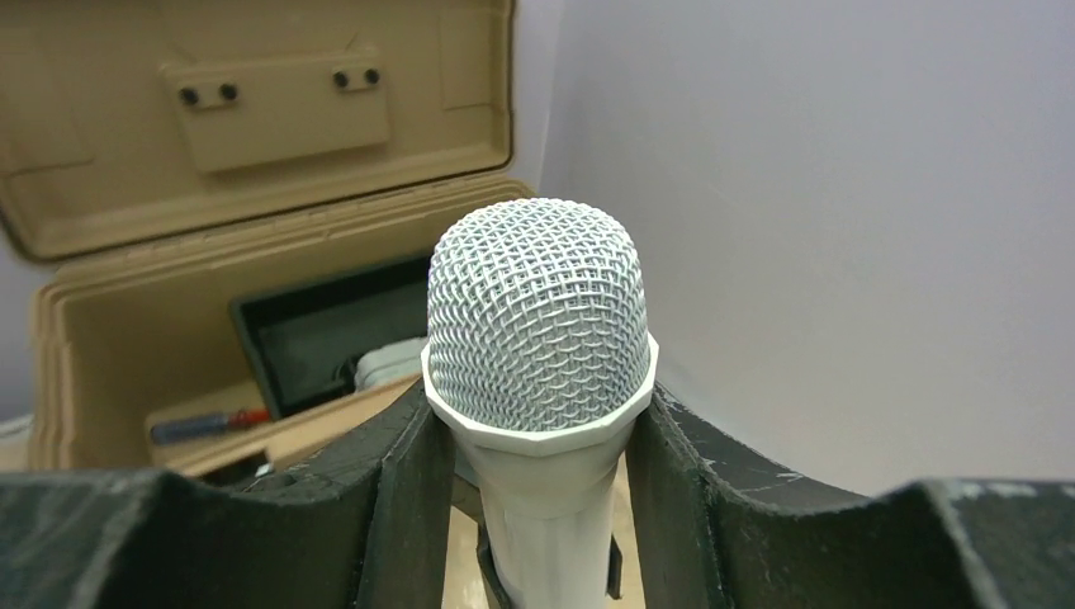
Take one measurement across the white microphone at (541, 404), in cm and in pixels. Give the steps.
True size ≈ 4.3 cm
Edges: (426, 392), (638, 414)
Size in pixels = √((638 − 426)² + (414 − 392)²) = 213 px
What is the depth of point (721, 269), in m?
0.547
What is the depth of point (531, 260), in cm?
9.4
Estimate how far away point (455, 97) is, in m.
0.574
